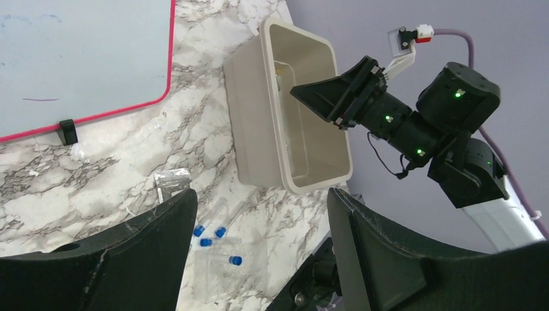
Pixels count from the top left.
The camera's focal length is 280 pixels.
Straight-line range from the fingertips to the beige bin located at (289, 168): 29 centimeters.
